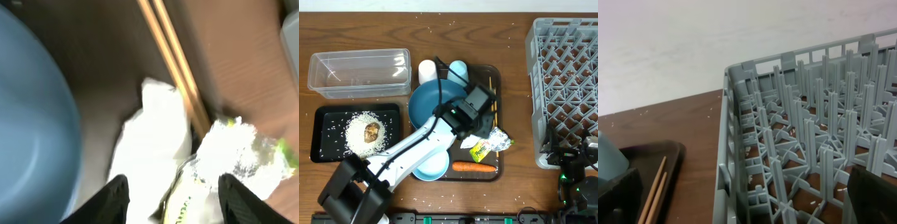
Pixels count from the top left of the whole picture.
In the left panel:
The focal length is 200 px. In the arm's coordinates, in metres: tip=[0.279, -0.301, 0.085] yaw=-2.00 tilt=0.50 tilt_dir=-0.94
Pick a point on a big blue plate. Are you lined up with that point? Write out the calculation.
Big blue plate: pixel (17, 125)
Going straight down, the gripper lands at: (149, 150)
Offset right in the picture: about -0.103 m
Offset up in the picture: about 0.021 m
Picture right, in the arm's axes = (cos(yaw), sin(yaw)) = (cos(-2.00), sin(-2.00)) = (-0.416, -0.909)
Picture up, in the arm's axes = (-sin(yaw), cos(yaw)) = (0.909, -0.416)
Move = offset right * picture right + offset up * picture up = -0.103 * (-0.416, -0.909) + 0.021 * (0.909, -0.416) = (0.062, 0.085) m
Target = tip + move = (0.279, -0.301) + (0.062, 0.085) = (0.341, -0.216) m
Length of the move = sqrt(0.062^2 + 0.085^2) = 0.105 m
Lined up (within 0.02 m)? 0.105 >= 0.02, so no
